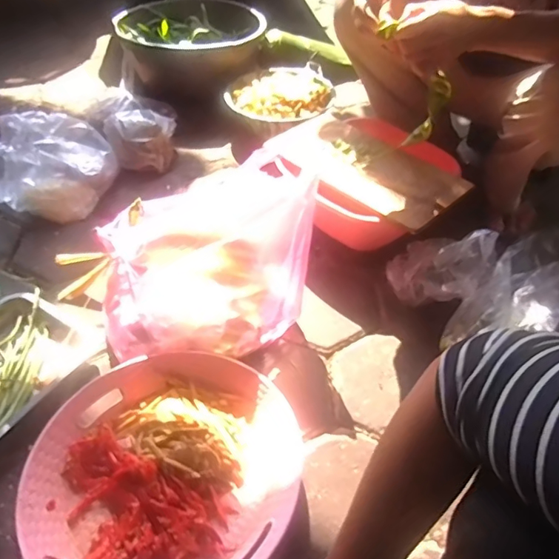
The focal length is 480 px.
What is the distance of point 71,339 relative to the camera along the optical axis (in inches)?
32.74

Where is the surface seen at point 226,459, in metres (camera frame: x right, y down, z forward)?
(-0.070, 0.250, 0.686)

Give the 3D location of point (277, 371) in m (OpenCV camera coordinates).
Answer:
(-0.001, 0.149, 0.794)

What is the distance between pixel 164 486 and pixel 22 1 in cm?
180.3

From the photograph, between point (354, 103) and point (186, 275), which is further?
point (354, 103)

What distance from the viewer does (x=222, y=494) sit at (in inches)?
26.64

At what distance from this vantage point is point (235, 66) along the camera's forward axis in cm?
131.8

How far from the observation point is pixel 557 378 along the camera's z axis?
0.741 feet

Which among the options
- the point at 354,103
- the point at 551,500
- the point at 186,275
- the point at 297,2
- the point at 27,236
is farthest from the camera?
the point at 297,2

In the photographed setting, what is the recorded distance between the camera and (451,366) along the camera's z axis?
0.28 metres

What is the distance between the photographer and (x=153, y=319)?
758 mm

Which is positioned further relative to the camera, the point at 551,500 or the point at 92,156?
the point at 92,156

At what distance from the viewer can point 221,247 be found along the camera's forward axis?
2.839ft

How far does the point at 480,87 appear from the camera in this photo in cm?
100.5

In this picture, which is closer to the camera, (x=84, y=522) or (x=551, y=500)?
(x=551, y=500)

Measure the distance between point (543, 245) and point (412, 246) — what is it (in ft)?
0.84

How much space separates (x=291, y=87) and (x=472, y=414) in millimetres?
1146

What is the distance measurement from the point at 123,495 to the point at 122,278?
343 mm

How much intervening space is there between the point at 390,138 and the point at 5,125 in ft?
2.55

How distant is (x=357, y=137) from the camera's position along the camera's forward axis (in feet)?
3.26

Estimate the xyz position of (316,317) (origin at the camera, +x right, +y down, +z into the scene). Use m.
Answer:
(0.071, 0.069, 0.885)

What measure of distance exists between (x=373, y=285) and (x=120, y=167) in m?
0.64

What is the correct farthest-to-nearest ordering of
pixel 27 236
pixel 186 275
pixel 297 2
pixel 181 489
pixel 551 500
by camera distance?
pixel 297 2 > pixel 27 236 > pixel 186 275 > pixel 181 489 > pixel 551 500
